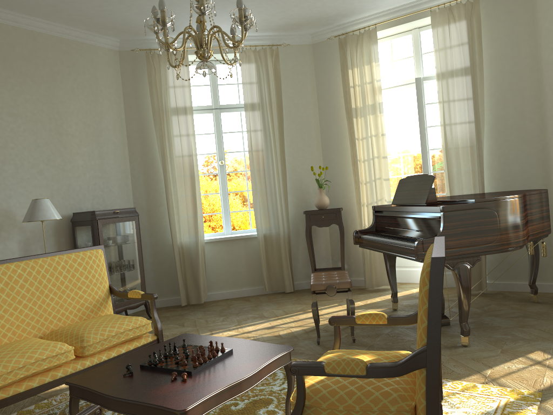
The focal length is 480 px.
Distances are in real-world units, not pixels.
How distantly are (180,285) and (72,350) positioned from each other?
131 inches

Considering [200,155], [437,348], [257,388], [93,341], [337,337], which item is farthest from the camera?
[200,155]

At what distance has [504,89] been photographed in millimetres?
5514

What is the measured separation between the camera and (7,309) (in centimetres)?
319

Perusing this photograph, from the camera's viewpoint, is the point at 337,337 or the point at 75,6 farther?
the point at 75,6

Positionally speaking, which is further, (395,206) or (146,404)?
(395,206)

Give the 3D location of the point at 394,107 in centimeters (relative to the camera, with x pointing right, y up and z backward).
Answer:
(162, 138, -659)

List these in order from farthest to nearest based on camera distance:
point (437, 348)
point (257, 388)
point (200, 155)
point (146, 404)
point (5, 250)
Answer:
point (200, 155) > point (5, 250) > point (257, 388) > point (146, 404) > point (437, 348)

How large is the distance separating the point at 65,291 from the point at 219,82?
4.28 m

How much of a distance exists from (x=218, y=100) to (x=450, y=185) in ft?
11.2

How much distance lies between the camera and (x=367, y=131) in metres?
6.32

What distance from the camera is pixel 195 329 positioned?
17.1 feet

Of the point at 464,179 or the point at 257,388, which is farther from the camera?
the point at 464,179

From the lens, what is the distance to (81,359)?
3.07m

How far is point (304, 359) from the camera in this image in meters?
3.91

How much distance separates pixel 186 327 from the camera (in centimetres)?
530

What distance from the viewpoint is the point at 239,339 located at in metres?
2.95

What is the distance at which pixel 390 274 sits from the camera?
17.2 ft

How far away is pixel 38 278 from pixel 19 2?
3.22 metres

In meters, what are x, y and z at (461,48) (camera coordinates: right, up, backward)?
(2.17, 1.86, -5.61)

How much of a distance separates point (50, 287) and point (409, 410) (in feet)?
8.88

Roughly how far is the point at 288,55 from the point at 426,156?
2.43m

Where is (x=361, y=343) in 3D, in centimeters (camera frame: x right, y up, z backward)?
(74, -119, -421)
